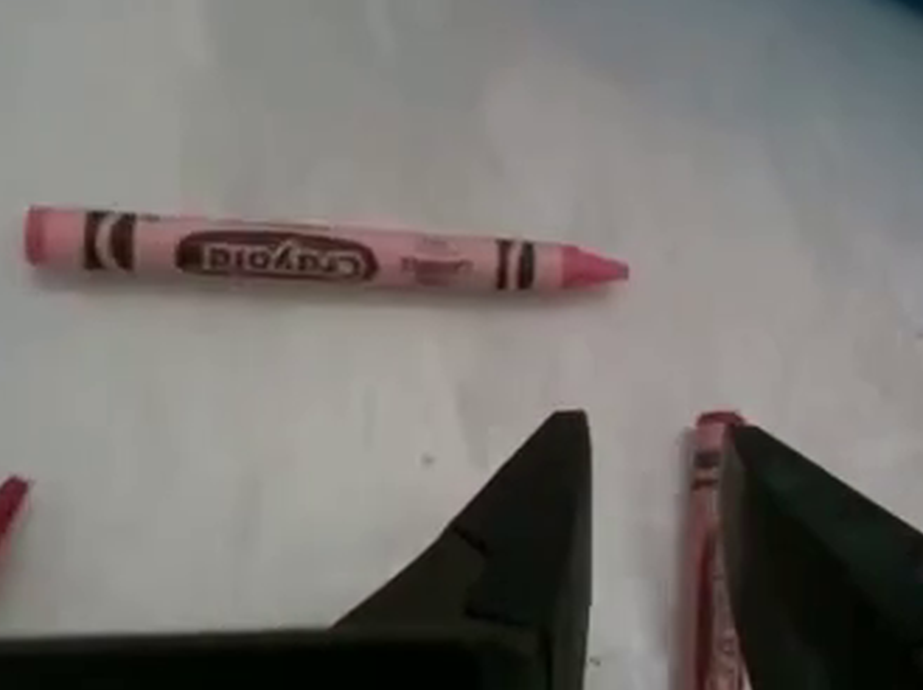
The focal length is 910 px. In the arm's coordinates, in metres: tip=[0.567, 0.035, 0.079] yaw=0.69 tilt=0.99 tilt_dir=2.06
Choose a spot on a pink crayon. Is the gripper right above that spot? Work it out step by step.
Pink crayon: at (77, 242)
Going straight down, the gripper lands at: (591, 551)
Offset right in the image ~ -0.077 m
Offset up in the image ~ 0.030 m
Image right, in the arm's axes = (cos(yaw), sin(yaw)) = (cos(0.69), sin(0.69)) = (0.771, 0.637)
Image up, in the arm's axes = (-sin(yaw), cos(yaw)) = (-0.637, 0.771)
Move = offset right * image right + offset up * image up = -0.077 * (0.771, 0.637) + 0.030 * (-0.637, 0.771) = (-0.078, -0.026) m
Target = tip + move = (0.567, 0.035) + (-0.078, -0.026) = (0.489, 0.009) m
Length of the move = sqrt((-0.078)**2 + (-0.026)**2) = 0.082 m
Lined up (within 0.02 m)? 0.082 >= 0.02, so no
